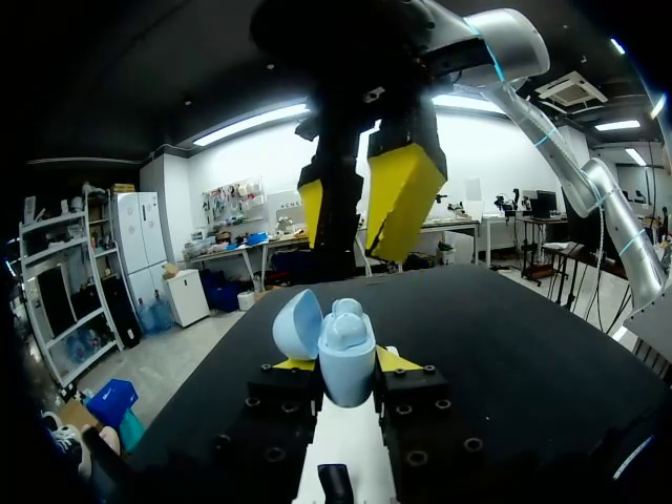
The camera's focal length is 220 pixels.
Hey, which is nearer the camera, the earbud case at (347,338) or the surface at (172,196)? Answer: The earbud case at (347,338)
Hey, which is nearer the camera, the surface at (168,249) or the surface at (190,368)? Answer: The surface at (190,368)
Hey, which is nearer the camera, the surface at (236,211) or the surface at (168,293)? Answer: The surface at (168,293)
